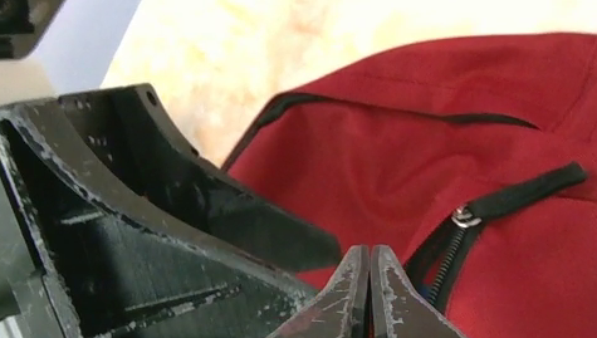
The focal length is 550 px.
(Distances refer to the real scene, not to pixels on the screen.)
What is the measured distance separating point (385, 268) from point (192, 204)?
0.474 ft

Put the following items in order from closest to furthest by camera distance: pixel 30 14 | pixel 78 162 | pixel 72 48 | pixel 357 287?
pixel 357 287 < pixel 78 162 < pixel 30 14 < pixel 72 48

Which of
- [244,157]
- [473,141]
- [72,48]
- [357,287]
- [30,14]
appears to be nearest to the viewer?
[357,287]

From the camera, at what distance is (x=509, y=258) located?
18.8cm

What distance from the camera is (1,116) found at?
172 mm

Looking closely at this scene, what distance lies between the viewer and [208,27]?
0.516 m

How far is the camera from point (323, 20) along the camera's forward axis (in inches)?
16.35

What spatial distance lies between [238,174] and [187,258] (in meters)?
0.136

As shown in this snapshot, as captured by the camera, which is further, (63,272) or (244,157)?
(244,157)

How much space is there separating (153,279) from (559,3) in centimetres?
25.4

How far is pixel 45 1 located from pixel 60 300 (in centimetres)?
11.2

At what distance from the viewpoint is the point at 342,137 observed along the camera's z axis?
30.6 centimetres

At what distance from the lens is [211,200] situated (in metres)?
0.248

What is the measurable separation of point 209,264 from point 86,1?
20.66 inches

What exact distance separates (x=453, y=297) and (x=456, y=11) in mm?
211

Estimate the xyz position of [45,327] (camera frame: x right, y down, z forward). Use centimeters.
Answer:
(-7.8, 5.0, 18.2)

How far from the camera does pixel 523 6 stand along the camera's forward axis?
304mm

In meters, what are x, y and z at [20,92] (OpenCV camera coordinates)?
(-0.100, -0.028, 0.218)

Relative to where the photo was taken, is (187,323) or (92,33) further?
(92,33)

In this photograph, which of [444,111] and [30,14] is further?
[444,111]

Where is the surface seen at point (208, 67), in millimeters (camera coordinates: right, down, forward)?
(-78, -90, 503)

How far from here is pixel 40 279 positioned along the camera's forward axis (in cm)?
18.1

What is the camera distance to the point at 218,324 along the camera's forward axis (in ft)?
0.618
